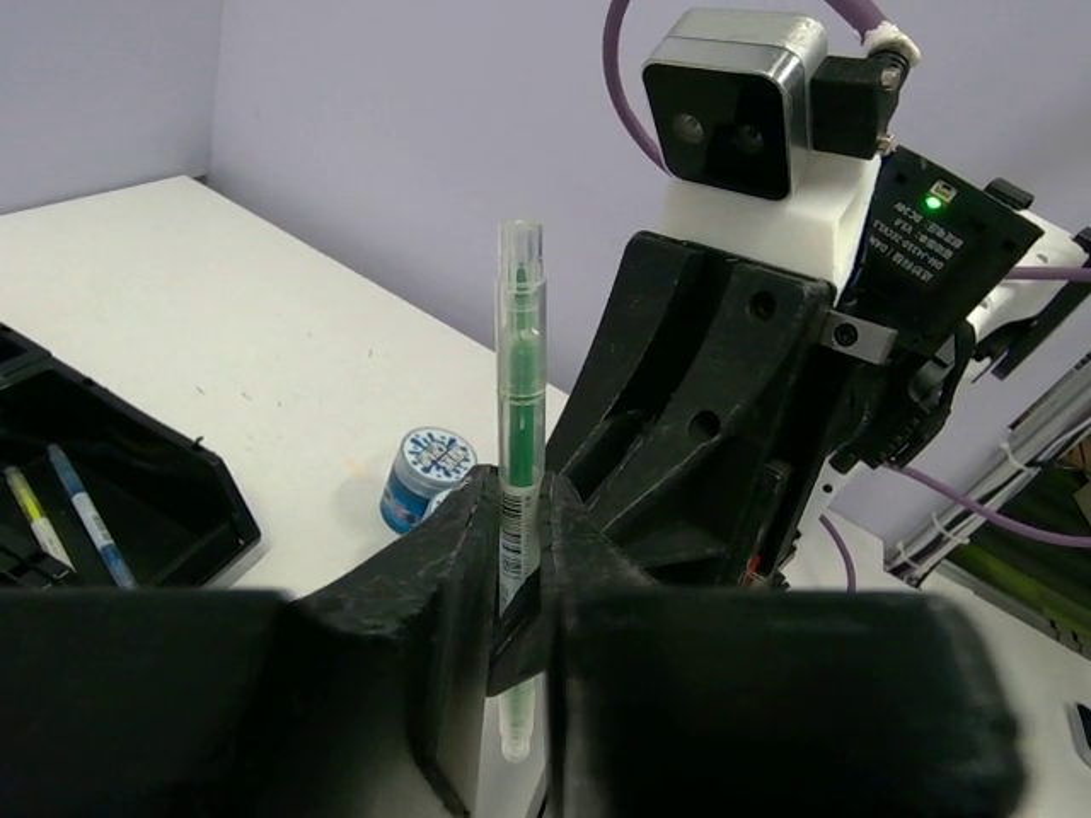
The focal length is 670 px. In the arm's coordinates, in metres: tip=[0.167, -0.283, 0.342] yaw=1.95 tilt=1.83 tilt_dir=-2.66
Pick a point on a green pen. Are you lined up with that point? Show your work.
Green pen: at (520, 282)
Going straight down, the gripper lands at: (518, 489)
Error right in the picture ≈ -0.017 m
Error up in the picture ≈ 0.001 m
Picture right, in the arm's axes = (cos(yaw), sin(yaw)) = (cos(1.95), sin(1.95)) = (-0.370, 0.929)
Picture up, in the arm's axes = (-sin(yaw), cos(yaw)) = (-0.929, -0.370)
Move = error right × picture right + error up × picture up = -0.017 × (-0.370, 0.929) + 0.001 × (-0.929, -0.370) = (0.005, -0.016) m
Goal = tip + move = (0.167, -0.283) + (0.005, -0.016) = (0.172, -0.299) m
Distance to move = √(0.005² + (-0.016)²) = 0.017 m
Lined up (within 0.02 m)? 0.017 < 0.02, so yes
